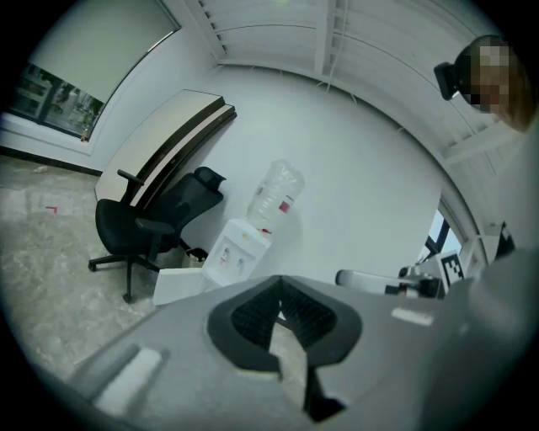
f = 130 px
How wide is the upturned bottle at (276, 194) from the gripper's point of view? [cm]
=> Approximately 24.1 centimetres
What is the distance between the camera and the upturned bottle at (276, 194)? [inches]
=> Approximately 29.4 inches
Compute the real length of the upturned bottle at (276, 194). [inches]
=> Approximately 17.5 inches
